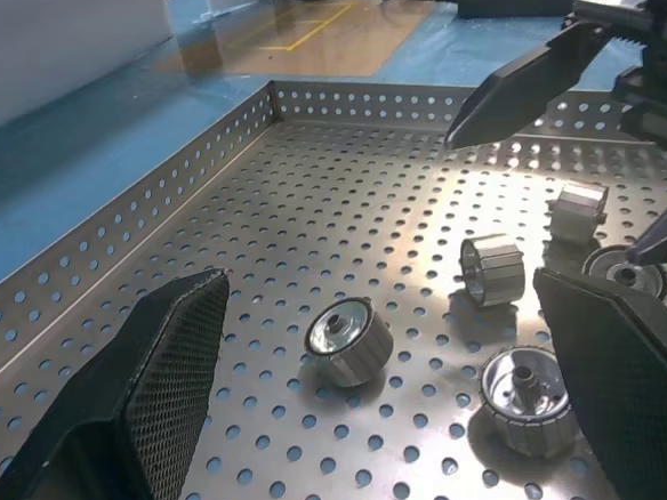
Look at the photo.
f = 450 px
Query: What's the additional depth of point (x=236, y=249) compared with point (x=541, y=348) (mm)?
Result: Roughly 108 mm farther from the camera.
Query: quick q: point (x=211, y=480) under 310 mm from the cam? (Y/N)
Result: Y
Query: How far away does point (x=439, y=72) sit from the point where this was shot (mm)?
Result: 500 mm from the camera.
